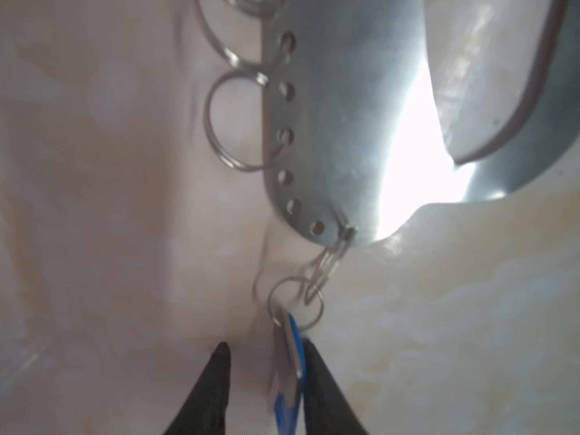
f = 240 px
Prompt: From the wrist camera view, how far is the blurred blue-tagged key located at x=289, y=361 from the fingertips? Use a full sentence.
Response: The blurred blue-tagged key located at x=289, y=361 lies roughly 16 millimeters from the fingertips.

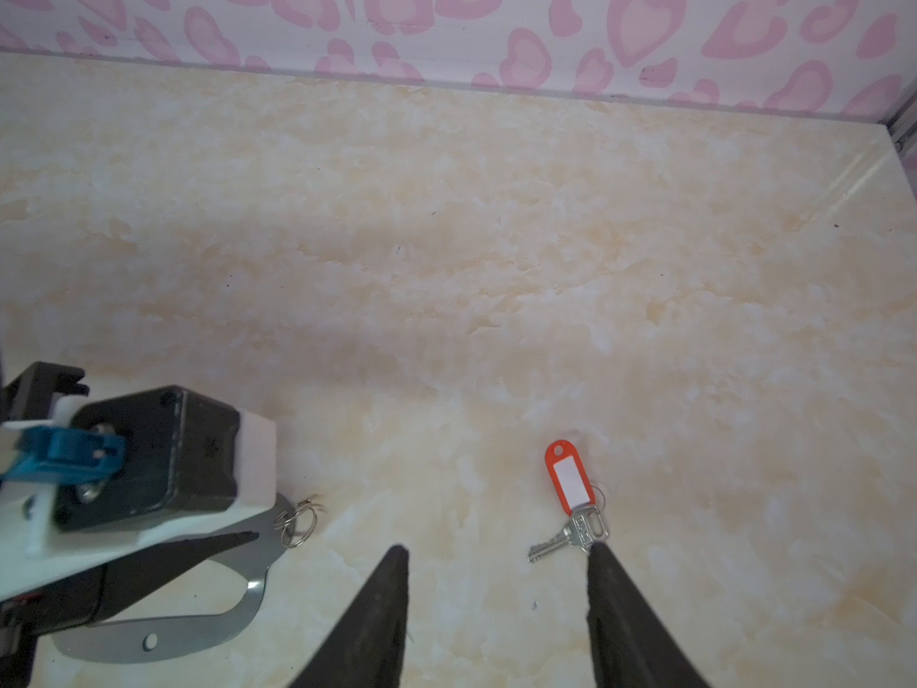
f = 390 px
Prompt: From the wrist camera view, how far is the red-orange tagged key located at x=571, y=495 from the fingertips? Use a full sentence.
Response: The red-orange tagged key located at x=571, y=495 lies roughly 166 millimeters from the fingertips.

